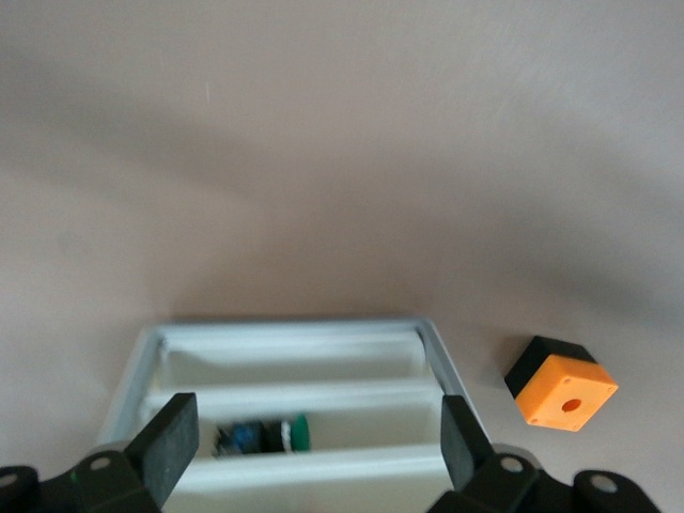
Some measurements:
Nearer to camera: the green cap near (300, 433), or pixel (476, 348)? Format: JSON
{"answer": "green cap near (300, 433)"}
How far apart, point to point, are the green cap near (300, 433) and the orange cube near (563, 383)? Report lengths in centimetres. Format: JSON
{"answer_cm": 27.4}
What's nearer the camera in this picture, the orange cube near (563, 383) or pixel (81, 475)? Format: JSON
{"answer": "pixel (81, 475)"}
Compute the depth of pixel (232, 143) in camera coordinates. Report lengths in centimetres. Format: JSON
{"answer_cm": 32.7}
